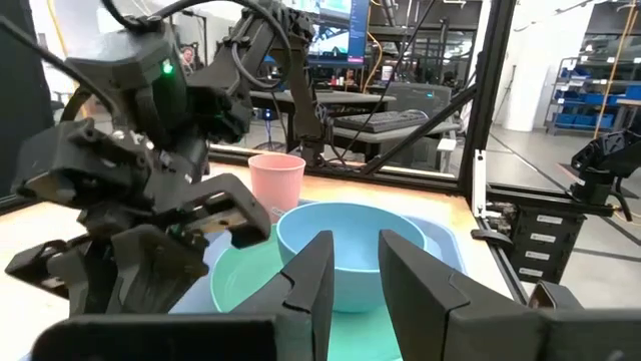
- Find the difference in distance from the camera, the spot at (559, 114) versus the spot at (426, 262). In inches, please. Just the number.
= 203.8
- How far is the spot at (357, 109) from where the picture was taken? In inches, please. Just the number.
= 56.5
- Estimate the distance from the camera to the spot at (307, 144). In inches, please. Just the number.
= 31.1
